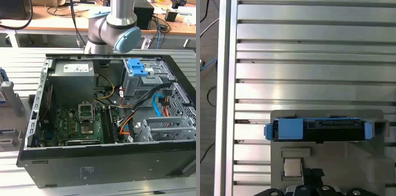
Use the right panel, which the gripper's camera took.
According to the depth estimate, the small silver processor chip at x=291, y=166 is 13 in from the camera.
